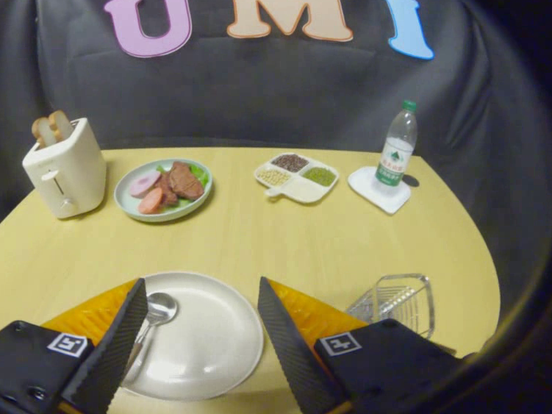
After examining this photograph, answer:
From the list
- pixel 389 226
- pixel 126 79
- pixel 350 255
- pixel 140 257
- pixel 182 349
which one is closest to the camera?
pixel 182 349

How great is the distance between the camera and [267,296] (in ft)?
0.454

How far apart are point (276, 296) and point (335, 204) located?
36.9 cm

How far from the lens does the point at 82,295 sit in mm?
253

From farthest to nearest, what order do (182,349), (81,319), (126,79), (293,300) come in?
(126,79) → (182,349) → (293,300) → (81,319)

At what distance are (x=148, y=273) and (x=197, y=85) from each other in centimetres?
58.2

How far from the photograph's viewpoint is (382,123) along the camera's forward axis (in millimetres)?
663

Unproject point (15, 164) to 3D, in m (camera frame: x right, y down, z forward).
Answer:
(-0.969, -0.179, 0.495)

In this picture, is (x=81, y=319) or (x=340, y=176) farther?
(x=340, y=176)

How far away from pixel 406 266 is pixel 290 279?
208 millimetres

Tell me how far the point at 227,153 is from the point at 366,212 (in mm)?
384

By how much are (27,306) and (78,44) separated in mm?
856

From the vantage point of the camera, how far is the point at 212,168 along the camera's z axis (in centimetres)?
55.2

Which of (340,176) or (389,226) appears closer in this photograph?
(389,226)

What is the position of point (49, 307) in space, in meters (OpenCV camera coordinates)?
(-0.327, 0.196, 0.215)

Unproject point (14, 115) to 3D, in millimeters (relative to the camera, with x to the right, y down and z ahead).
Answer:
(-901, -380, 402)

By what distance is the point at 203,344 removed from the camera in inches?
9.41

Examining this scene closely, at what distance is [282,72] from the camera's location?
1.843ft

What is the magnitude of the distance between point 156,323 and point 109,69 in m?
0.792

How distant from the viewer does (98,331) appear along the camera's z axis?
0.221 feet

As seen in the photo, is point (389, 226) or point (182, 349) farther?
point (389, 226)

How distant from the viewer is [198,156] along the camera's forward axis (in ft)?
1.939

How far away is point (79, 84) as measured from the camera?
501 mm
